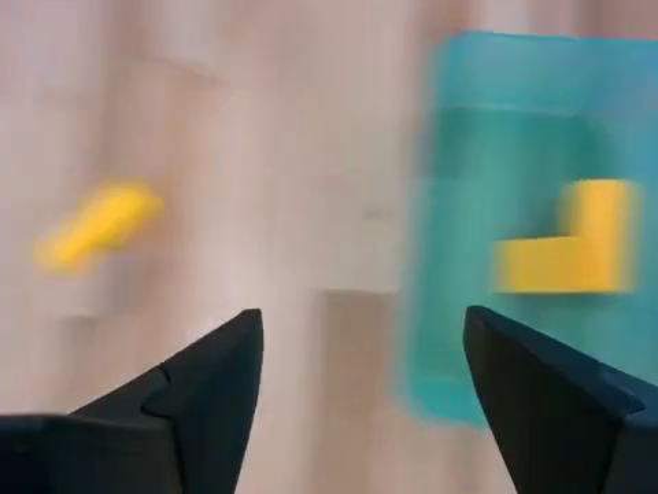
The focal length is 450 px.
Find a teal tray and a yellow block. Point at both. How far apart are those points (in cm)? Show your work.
Teal tray: pixel (562, 110), depth: about 26.7 cm
Yellow block: pixel (121, 206), depth: about 27.9 cm
Gap in the image plane: about 27.8 cm
Depth gap = 27.9 - 26.7 = 1.2 cm
Straight-line distance = sqrt(gap in the image plane^2 + depth gap^2) = sqrt(27.8^2 + 1.2^2) = 27.8 cm
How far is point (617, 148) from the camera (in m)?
0.262
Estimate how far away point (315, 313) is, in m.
0.275
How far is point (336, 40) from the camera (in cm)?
28.9
